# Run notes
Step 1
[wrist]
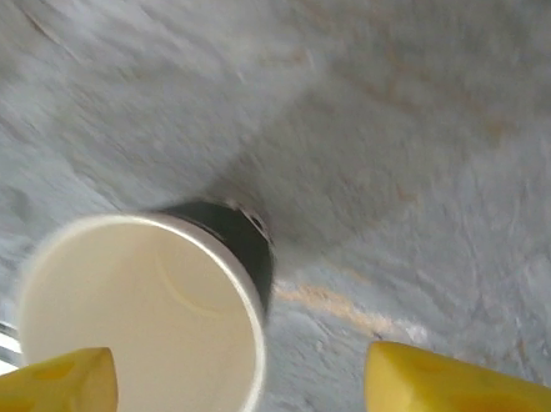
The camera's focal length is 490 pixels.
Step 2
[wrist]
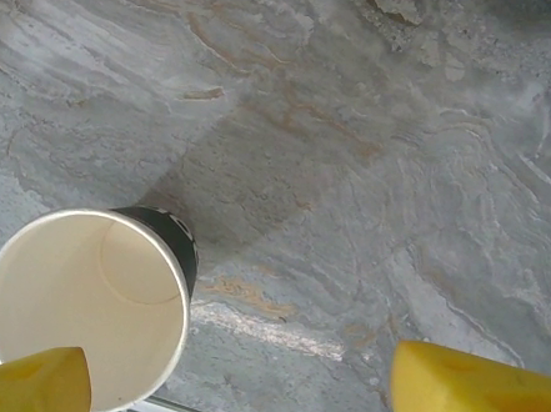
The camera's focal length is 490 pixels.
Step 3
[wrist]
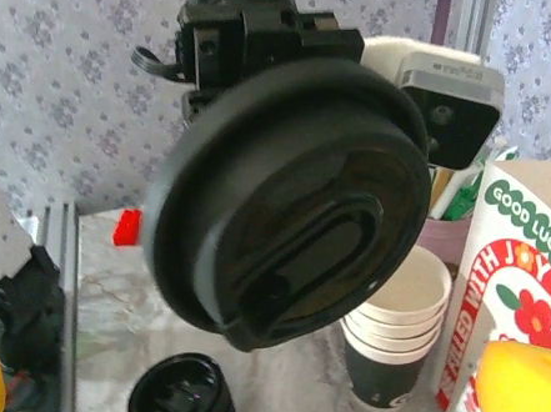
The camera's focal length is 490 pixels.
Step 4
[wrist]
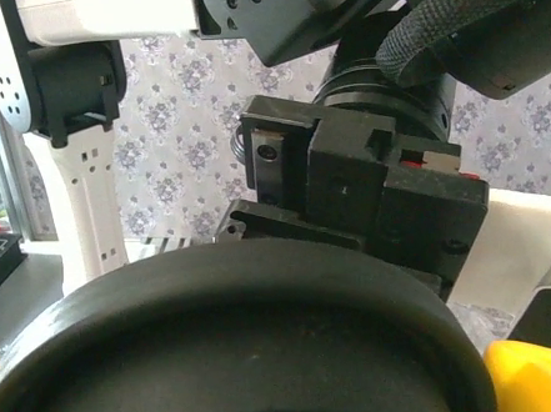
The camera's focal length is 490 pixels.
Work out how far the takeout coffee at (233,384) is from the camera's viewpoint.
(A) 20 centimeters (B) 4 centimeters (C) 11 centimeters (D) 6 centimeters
D
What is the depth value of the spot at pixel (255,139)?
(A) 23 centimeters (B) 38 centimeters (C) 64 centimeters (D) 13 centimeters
D
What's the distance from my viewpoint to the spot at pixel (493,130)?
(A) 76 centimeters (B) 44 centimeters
A
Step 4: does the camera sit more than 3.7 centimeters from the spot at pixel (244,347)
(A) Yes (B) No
A
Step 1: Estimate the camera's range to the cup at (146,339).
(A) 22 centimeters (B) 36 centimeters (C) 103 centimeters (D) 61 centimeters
A
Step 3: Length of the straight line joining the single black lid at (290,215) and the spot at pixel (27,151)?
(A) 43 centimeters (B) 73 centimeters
B
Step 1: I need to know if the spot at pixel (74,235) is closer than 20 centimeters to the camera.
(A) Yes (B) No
A
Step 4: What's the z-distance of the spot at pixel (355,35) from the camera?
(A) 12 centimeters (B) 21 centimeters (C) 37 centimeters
B
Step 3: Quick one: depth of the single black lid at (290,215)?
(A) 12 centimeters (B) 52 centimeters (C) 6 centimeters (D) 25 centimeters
A
